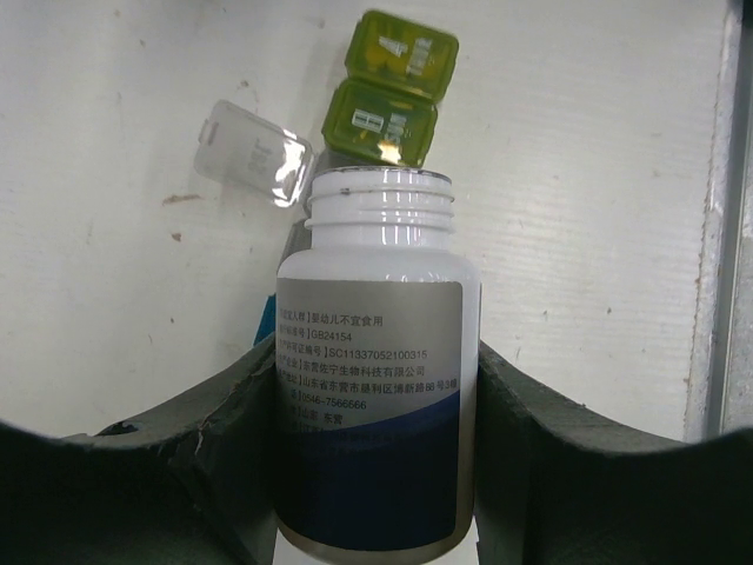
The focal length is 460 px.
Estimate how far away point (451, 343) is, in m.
0.10
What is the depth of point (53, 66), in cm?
19.6
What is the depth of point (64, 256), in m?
0.19
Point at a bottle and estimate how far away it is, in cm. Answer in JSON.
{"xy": [378, 305], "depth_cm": 9.3}
